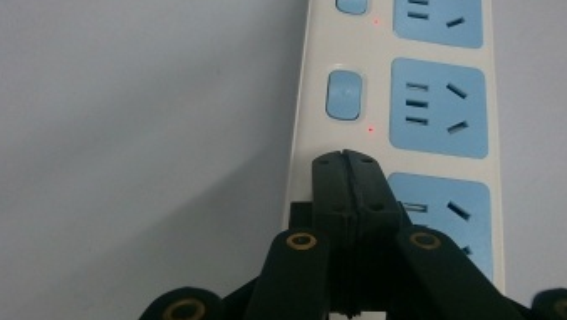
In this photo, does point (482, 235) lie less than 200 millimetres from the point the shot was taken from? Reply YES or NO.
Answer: YES
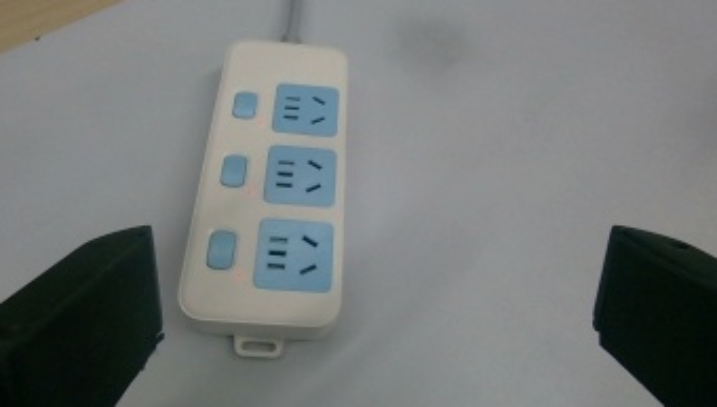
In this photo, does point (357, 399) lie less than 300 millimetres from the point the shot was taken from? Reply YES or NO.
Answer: YES
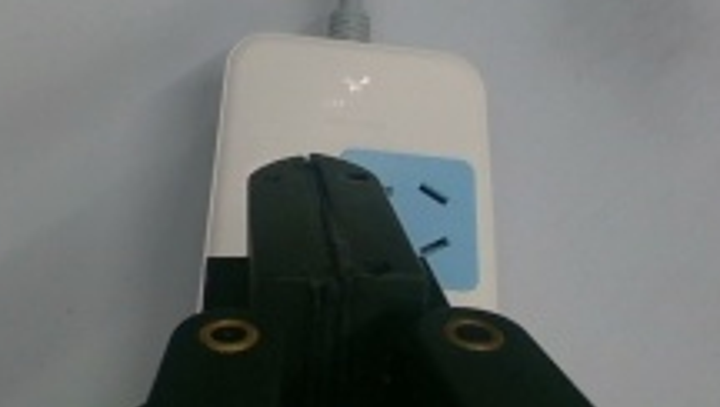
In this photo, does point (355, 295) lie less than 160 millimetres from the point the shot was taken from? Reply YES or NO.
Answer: YES
